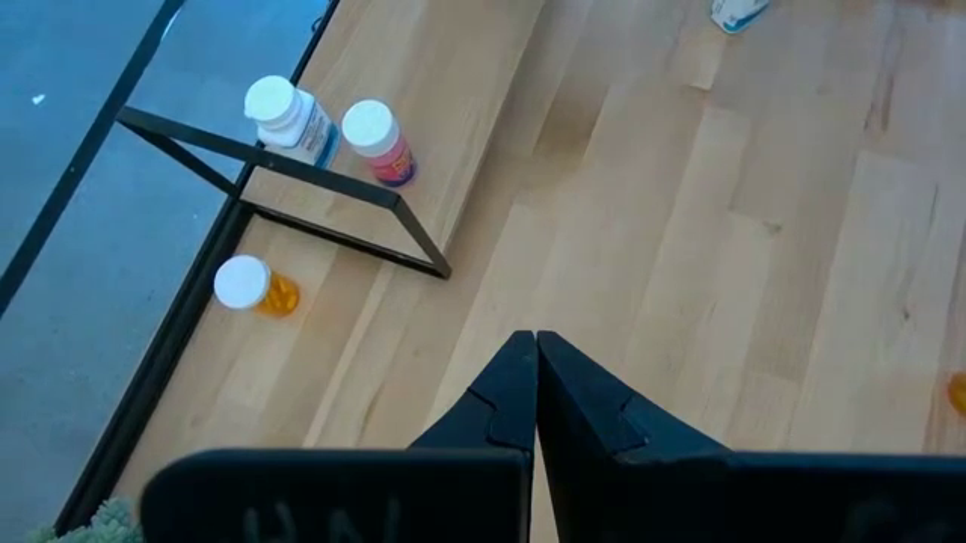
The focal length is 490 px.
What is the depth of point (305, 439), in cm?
42.5
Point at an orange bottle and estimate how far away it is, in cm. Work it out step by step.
Position in the image: (252, 287)
Edge pixels: (216, 277), (298, 292)
Span in the image = √((298 - 216)² + (292 - 277)²) = 83 px
Real span ≈ 6.9 cm
Distance = focal length × real span / span in the image = 490 × 6.9 / 83 = 40.7 cm
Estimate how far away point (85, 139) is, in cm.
148.4
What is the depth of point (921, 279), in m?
0.41
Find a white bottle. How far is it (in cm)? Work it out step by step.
Position in the image: (296, 128)
Edge pixels: (246, 94), (333, 150)
Span in the image = √((333 - 246)² + (150 - 94)²) = 103 px
Real span ≈ 8.0 cm
Distance = focal length × real span / span in the image = 490 × 8.0 / 103 = 38.1 cm
